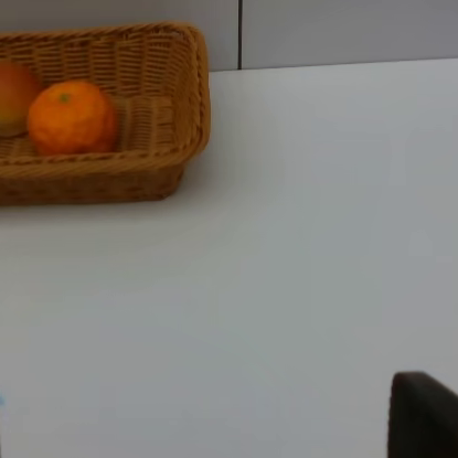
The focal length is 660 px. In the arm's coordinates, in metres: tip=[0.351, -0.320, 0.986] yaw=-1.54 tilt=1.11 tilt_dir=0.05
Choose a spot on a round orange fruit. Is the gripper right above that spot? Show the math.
Round orange fruit: pixel (73, 119)
Spot straight below the gripper: below the picture
Error right in the picture ≈ -0.088 m
Error up in the picture ≈ 0.372 m
Picture right, in the arm's axes = (cos(yaw), sin(yaw)) = (cos(-1.54), sin(-1.54)) = (0.031, -1.000)
Picture up, in the arm's axes = (-sin(yaw), cos(yaw)) = (1.000, 0.031)
Move = error right × picture right + error up × picture up = -0.088 × (0.031, -1.000) + 0.372 × (1.000, 0.031) = (0.369, 0.100) m
New position = tip + move = (0.351, -0.320) + (0.369, 0.100) = (0.720, -0.220) m
Distance to move = √(0.369² + 0.100²) = 0.382 m
Lined up (within 0.02 m)? 0.382 ≥ 0.02, so no
